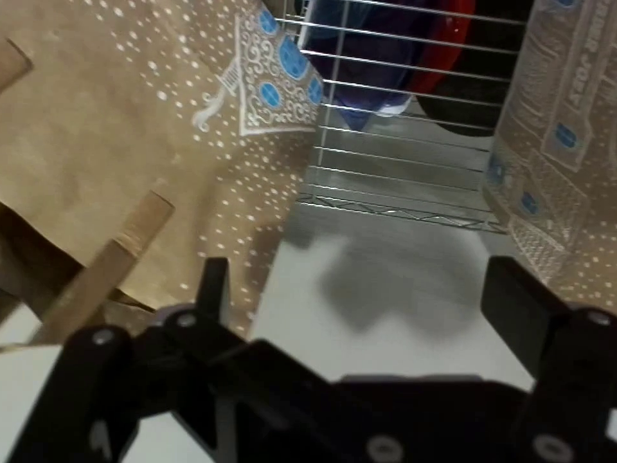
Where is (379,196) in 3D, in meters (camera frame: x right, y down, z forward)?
(0.119, -0.060, 0.812)

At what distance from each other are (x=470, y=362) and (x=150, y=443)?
485mm

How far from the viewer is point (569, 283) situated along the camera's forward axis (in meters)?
0.444

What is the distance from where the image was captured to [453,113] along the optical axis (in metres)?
0.793

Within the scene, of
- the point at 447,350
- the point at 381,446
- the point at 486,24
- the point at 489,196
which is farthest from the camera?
the point at 447,350

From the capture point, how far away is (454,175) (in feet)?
3.384

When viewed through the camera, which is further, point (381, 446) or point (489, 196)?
point (489, 196)

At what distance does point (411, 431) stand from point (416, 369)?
659mm

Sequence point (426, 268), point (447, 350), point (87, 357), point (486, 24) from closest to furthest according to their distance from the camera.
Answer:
point (87, 357) < point (486, 24) < point (447, 350) < point (426, 268)

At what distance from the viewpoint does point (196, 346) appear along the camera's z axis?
0.104 metres

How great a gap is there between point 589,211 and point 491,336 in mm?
436

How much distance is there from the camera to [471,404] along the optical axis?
0.092 meters

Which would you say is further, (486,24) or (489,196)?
(486,24)

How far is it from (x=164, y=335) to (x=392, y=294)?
707mm

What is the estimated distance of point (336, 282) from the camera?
768 millimetres

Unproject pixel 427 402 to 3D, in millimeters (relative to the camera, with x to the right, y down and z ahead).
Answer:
(22, 33, 92)

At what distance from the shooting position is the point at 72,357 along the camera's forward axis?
0.318 ft

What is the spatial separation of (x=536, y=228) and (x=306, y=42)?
40.0 cm

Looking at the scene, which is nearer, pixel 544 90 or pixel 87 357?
pixel 87 357

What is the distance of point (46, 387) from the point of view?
0.088m

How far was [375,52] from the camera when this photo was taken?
2.164 feet

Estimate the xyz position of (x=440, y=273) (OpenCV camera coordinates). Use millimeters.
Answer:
(235, 76, 867)

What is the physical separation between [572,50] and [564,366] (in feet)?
1.291
